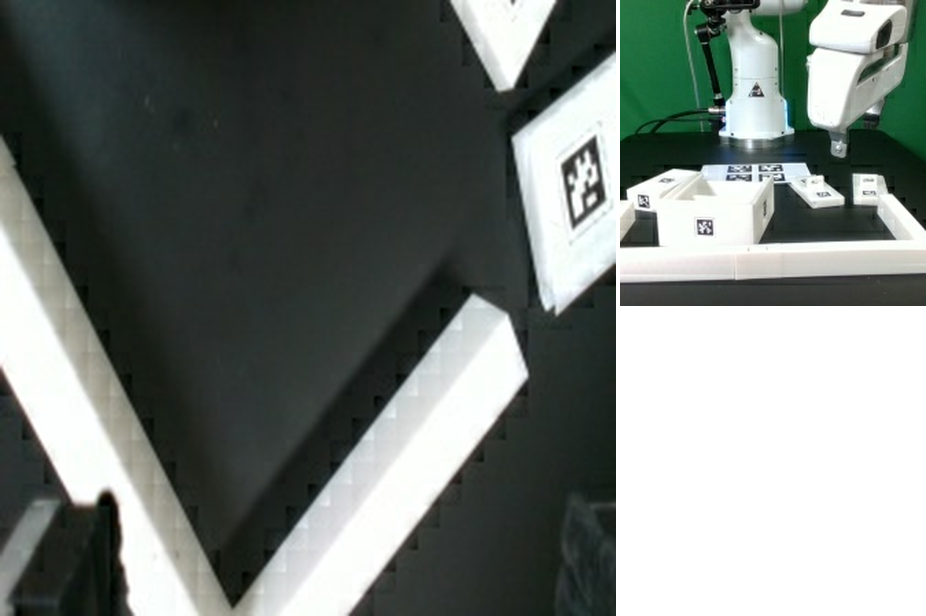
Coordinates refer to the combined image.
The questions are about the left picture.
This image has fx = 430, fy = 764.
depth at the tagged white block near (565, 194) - 213 mm
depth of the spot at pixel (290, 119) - 199 mm
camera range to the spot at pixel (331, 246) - 208 mm
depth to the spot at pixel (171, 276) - 197 mm
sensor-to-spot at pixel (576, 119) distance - 210 mm
